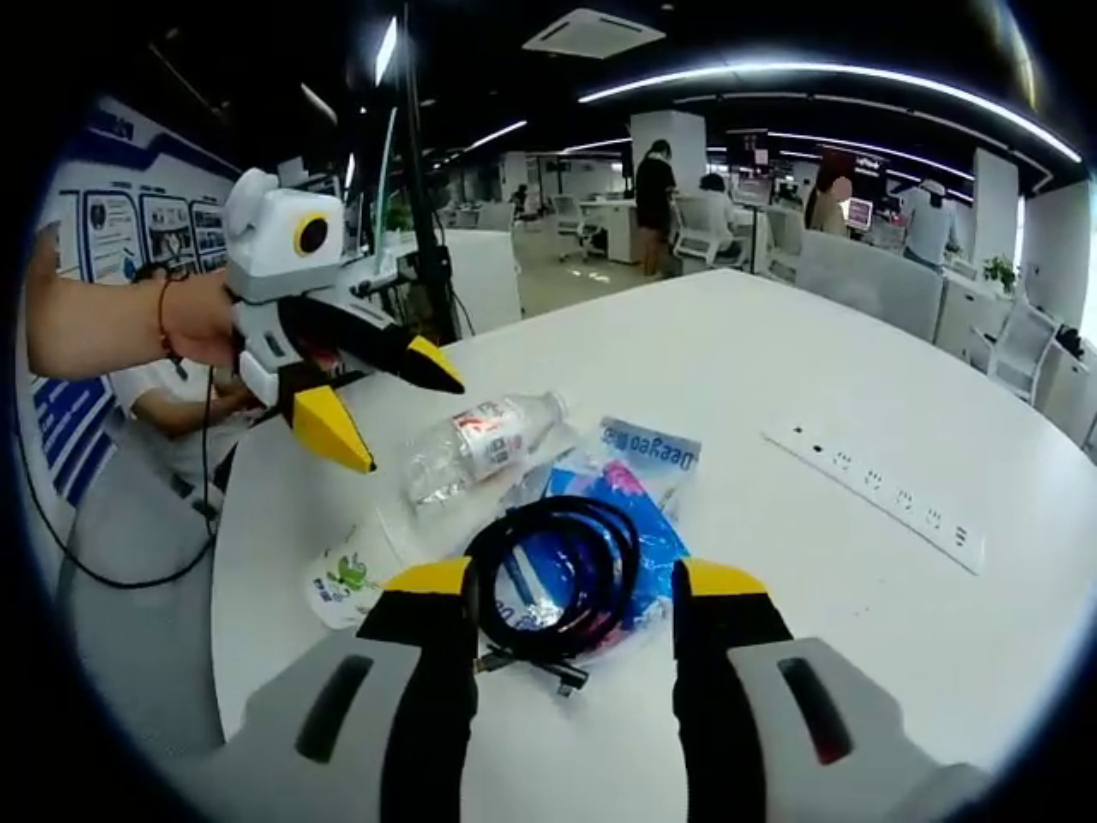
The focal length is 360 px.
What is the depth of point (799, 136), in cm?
325.9
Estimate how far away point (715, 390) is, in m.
0.408
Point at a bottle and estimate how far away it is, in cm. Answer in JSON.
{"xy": [458, 453], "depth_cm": 28.5}
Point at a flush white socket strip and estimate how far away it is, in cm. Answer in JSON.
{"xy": [835, 458], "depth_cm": 28.7}
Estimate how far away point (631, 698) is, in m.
0.152
